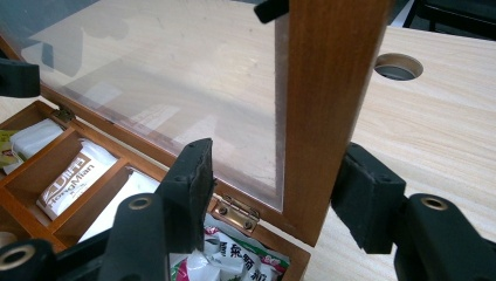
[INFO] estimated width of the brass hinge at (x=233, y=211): 1.2 centimeters.
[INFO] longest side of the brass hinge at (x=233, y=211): 2.4 centimeters.
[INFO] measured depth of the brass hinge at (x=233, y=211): 13.8 centimeters.
